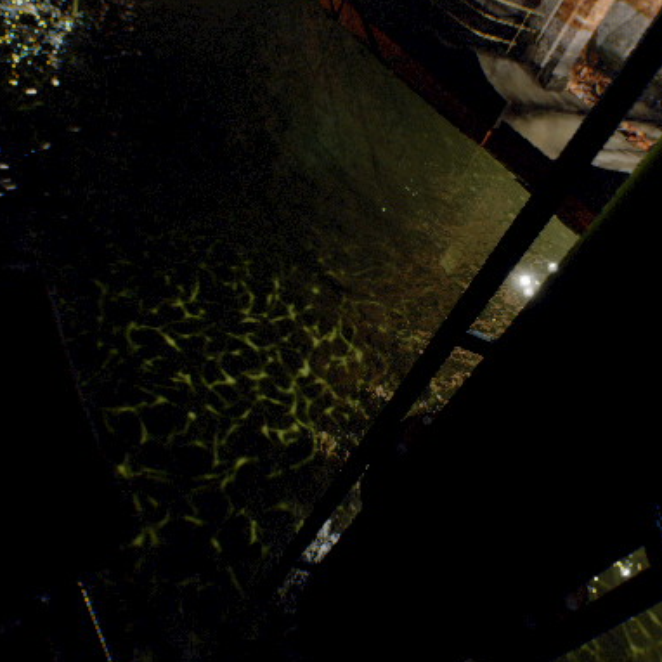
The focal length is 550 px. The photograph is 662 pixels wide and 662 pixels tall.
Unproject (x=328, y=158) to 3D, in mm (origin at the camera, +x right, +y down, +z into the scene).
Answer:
(-12, -4911, 15431)

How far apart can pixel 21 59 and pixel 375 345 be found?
37.9 feet

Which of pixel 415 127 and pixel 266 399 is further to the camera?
pixel 415 127

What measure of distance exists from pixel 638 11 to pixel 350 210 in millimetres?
10439

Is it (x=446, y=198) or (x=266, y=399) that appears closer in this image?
(x=266, y=399)

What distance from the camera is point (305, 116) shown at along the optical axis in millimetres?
16090

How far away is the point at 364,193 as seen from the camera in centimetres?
1473

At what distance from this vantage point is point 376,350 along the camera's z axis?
39.7 feet

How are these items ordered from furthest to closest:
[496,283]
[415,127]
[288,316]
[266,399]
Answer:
[415,127], [288,316], [266,399], [496,283]

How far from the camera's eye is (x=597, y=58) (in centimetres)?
1607

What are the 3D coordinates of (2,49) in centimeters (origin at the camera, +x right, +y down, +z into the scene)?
(-829, -724, 1457)

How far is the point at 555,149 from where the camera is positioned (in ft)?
35.9

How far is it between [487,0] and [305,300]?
29.1 feet

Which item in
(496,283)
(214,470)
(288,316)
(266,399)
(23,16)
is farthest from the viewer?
(23,16)

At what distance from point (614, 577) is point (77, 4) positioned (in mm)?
17941

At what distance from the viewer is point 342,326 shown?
40.3ft

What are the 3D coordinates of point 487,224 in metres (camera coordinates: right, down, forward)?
(3.63, -2.47, 12.27)

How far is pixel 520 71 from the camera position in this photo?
12188mm

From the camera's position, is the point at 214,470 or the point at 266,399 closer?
the point at 214,470

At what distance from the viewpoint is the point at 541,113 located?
1180cm

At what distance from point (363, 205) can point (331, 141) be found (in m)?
2.28

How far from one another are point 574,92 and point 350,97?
6044 millimetres

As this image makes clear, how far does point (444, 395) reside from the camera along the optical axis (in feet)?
38.3
